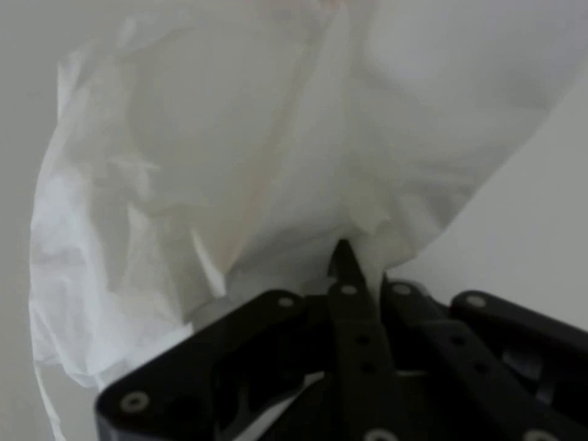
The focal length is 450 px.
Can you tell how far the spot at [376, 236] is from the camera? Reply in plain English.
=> The depth is 0.167 m.
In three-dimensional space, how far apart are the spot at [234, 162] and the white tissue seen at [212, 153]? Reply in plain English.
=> Looks like 0.010 m.
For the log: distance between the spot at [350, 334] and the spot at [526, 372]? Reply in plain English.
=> Roughly 0.047 m in a straight line.
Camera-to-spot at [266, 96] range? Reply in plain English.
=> It's 0.173 m away.
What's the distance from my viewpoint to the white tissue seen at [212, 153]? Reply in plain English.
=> Depth: 0.173 m.
